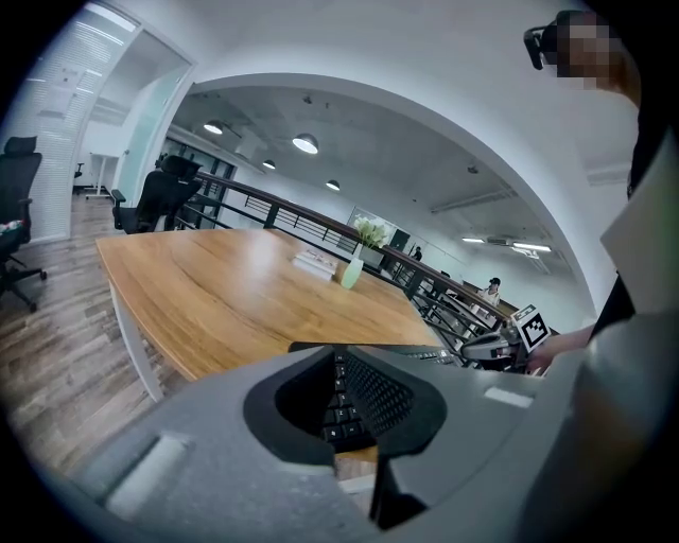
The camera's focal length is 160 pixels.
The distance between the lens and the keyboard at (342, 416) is 15.1 cm.
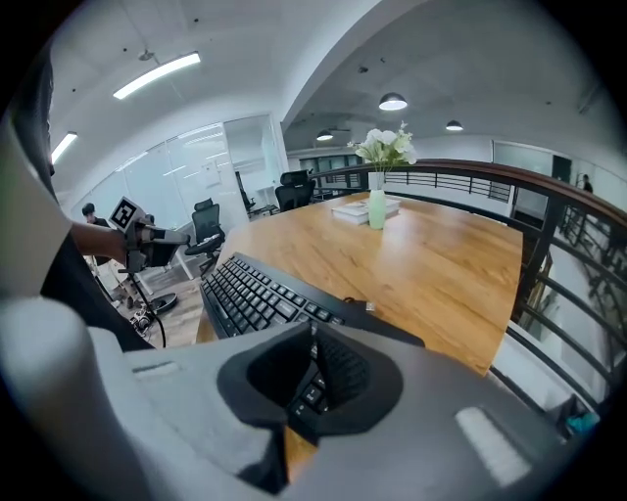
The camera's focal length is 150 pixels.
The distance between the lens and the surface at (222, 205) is 245.2 cm.
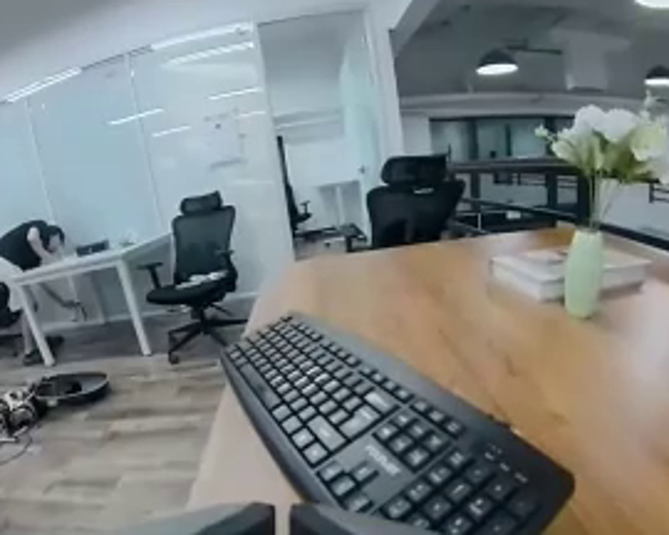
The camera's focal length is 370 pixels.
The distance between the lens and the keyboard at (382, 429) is 29.8 cm.
